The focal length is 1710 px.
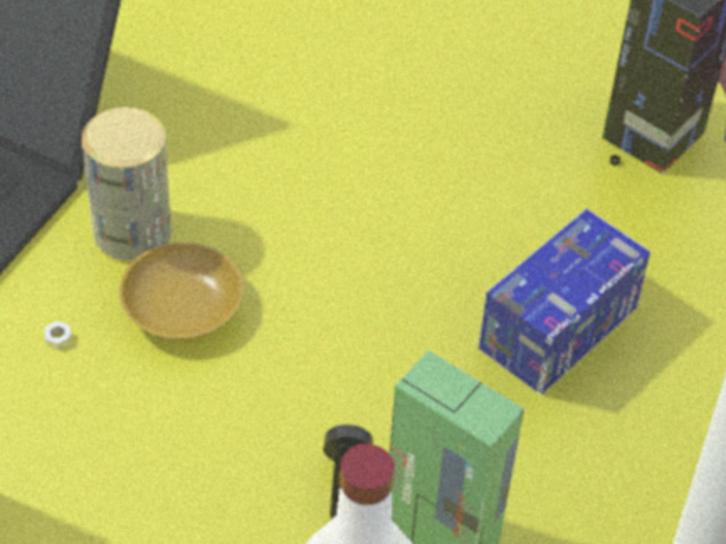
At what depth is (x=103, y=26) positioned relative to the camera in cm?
142.4

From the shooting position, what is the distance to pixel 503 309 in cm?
133.0

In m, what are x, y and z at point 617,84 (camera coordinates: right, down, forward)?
(0.223, -0.164, 1.494)

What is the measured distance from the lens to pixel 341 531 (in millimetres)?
987

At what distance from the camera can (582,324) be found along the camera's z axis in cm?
134.0

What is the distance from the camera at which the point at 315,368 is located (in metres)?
1.370

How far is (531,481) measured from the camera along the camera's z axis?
130.9 cm

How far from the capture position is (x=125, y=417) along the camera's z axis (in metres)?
1.333

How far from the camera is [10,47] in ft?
4.807

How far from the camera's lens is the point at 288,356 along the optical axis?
4.516 ft
